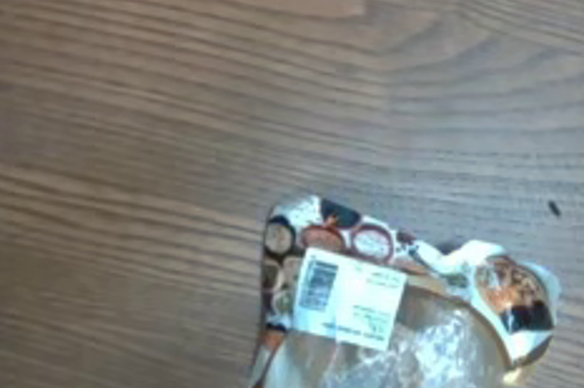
Query: Check whether the width of the white barcode label near (349, 289) is under 2 centimeters.
Result: no
Query: Could you estimate how far the white barcode label near (349, 289) is from the camera?
Result: approx. 37.9 centimeters
